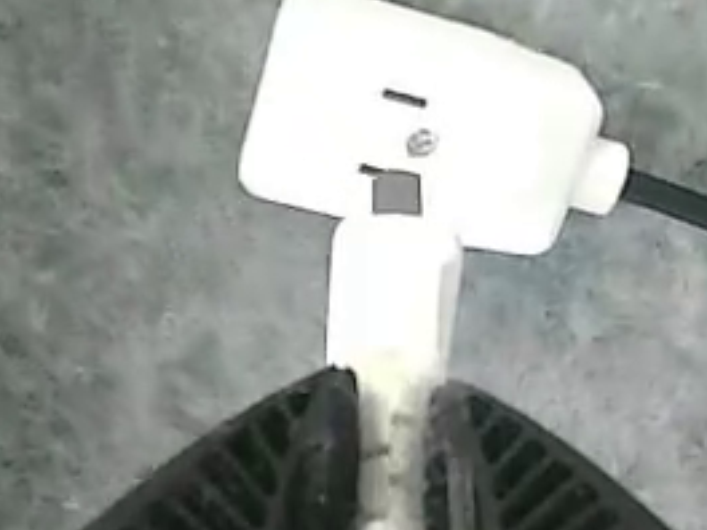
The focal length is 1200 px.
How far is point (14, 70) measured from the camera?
0.199 metres

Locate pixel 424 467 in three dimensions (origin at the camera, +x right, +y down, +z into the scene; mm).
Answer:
(8, 23, 138)

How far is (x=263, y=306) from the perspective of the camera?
209 mm

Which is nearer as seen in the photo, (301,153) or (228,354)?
(301,153)

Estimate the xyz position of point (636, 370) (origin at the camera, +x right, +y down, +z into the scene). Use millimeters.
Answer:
(49, 18, 207)

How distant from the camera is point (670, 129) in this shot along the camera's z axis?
19.2cm

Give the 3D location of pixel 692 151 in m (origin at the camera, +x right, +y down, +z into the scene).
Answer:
(0.055, -0.019, 0.192)

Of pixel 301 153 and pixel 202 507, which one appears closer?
pixel 202 507

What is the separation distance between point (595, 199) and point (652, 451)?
0.053 m

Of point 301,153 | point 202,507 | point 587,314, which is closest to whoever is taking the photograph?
point 202,507

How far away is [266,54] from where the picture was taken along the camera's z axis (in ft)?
0.637

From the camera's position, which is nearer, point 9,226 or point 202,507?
point 202,507

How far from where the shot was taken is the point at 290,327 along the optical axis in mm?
210

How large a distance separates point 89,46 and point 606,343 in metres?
0.099

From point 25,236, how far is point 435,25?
0.080 meters

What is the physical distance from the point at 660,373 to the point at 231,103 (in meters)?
0.086

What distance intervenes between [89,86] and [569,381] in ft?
0.309

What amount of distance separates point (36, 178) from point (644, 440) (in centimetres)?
11.3

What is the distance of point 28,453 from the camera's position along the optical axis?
0.224 metres

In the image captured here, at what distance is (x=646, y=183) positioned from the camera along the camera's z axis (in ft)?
0.630

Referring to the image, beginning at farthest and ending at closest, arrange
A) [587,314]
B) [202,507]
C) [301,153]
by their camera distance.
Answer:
1. [587,314]
2. [301,153]
3. [202,507]

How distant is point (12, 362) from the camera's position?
21.8cm

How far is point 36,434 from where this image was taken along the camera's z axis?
0.222 metres
